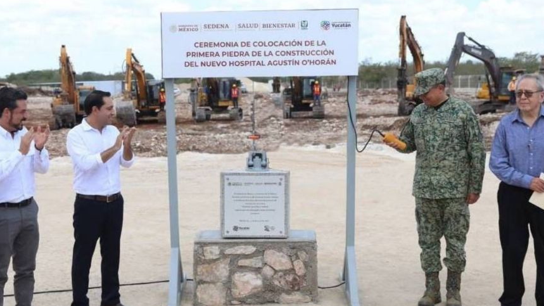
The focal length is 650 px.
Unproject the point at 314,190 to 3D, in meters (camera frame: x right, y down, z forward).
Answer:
(0.71, 0.63, 10.91)

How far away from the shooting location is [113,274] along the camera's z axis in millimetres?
5175

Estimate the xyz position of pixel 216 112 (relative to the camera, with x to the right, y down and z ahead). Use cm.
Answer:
(-235, -171, 2739)

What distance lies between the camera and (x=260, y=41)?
204 inches

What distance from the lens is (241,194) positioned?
538 cm

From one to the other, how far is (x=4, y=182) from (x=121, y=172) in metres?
8.53

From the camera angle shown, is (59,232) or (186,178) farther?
(186,178)

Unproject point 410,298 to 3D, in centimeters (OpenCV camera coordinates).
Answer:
(117, 123, 548)

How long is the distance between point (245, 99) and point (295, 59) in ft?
135

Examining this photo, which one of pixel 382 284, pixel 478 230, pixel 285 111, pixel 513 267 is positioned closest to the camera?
pixel 513 267

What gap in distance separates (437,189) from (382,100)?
38.0 m

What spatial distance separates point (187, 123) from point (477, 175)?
74.8 ft

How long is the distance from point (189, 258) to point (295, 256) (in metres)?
1.88

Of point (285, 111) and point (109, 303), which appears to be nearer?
point (109, 303)

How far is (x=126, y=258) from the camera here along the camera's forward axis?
690cm

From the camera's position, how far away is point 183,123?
26749mm

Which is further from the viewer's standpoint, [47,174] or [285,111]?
[285,111]

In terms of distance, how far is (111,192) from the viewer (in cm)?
486

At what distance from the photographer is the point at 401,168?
12781mm

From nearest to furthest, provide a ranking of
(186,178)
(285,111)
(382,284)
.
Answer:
(382,284) → (186,178) → (285,111)

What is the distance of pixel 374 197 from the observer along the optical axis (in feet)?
33.3

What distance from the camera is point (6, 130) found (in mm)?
4407

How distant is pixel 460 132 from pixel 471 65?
6497cm
